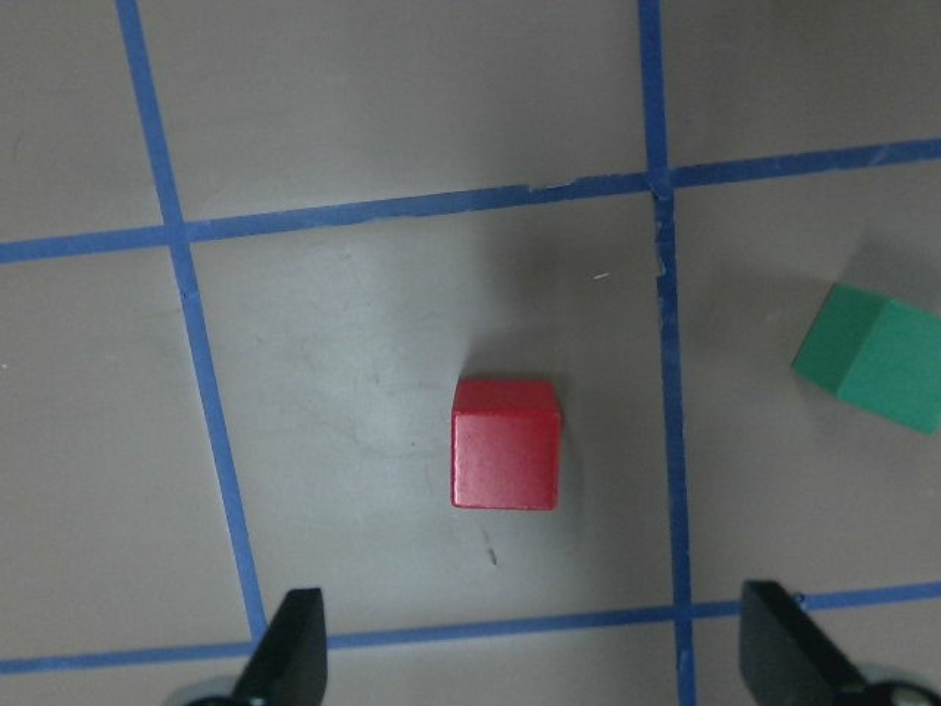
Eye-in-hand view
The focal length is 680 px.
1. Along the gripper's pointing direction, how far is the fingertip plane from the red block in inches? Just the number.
5.8
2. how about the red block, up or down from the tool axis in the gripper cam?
up
